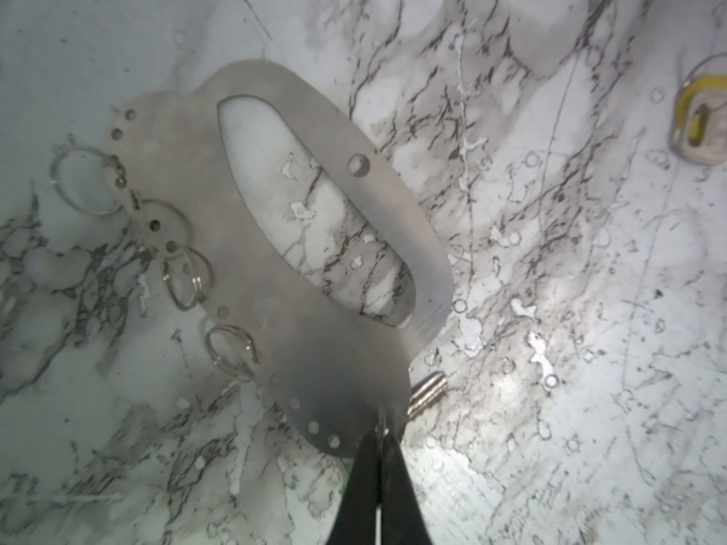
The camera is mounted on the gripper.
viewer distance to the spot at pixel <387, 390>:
11.7cm
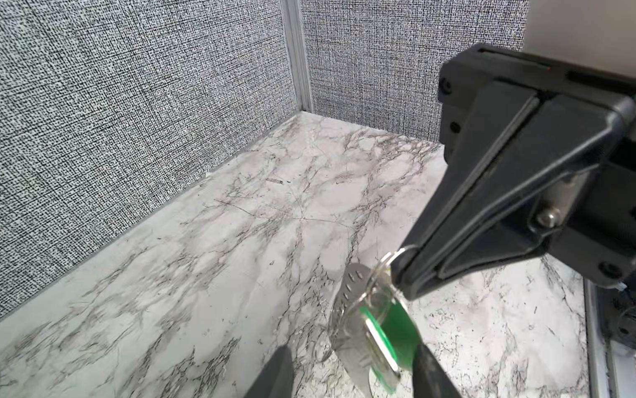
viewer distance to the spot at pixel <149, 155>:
59.4cm
